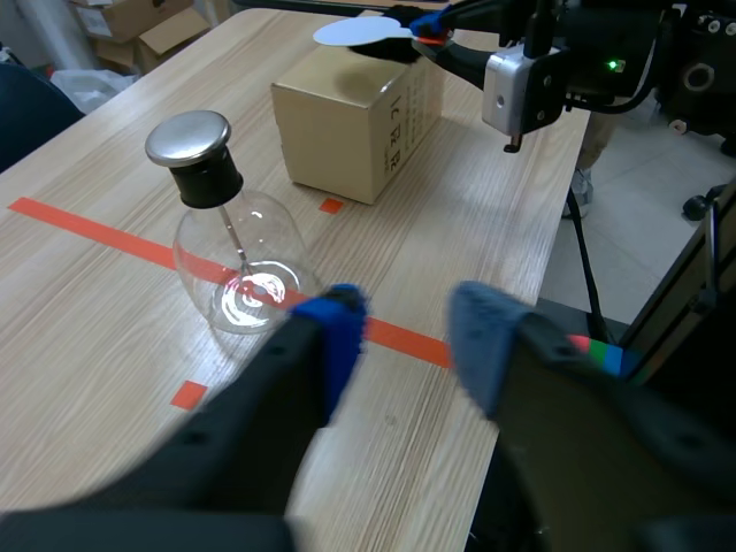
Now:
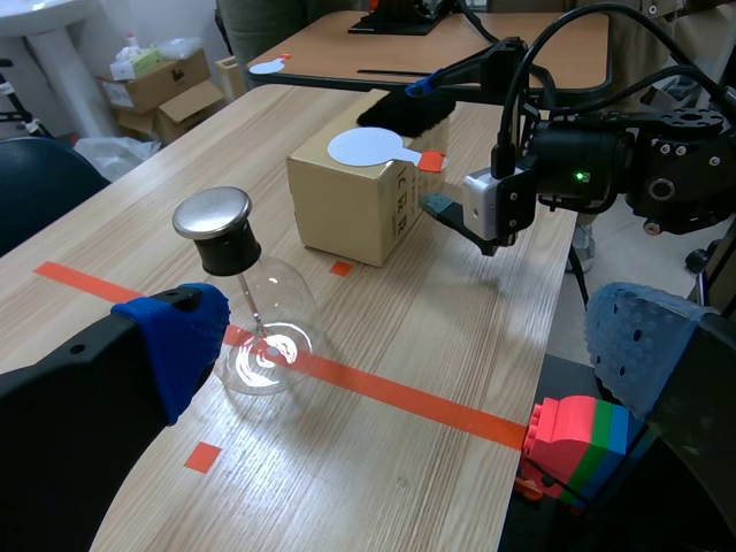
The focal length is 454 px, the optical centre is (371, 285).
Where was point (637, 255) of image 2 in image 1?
[635, 202]
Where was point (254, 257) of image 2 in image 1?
[235, 188]
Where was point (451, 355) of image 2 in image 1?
[443, 295]
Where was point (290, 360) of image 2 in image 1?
[278, 299]
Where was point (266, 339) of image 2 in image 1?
[252, 278]
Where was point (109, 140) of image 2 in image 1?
[88, 73]
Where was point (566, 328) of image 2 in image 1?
[559, 274]
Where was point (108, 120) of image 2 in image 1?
[85, 50]
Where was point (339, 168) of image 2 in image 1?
[328, 95]
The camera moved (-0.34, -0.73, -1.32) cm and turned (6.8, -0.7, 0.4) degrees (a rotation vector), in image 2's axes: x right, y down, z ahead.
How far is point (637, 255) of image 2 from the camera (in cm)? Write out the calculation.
Same point in image 1: (635, 202)
Lens distortion: small
With the camera's turn undone = (635, 202) rotated by (-6.8, 0.7, -0.4) degrees = (638, 255)
Disparity in x = 638 - 637 = 1 px, too small to triangulate
Depth ~ 155.2 cm
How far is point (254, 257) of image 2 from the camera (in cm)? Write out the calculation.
Same point in image 1: (235, 188)
Lens distortion: small
With the camera's turn undone = (235, 188) rotated by (-6.8, 0.7, -0.4) degrees = (243, 244)
Disparity in y = 244 - 257 = -13 px
Pixels from centre = 244 - 285 = -41 px
Depth = (focal length * move down - pixels from centre * move ahead) / disparity = (454 * (-0.73) - (-41) * (-1.32)) / (-13) = (-331.42 - 54.12) / (-13) = -385.54 / (-13) = 29.7 cm
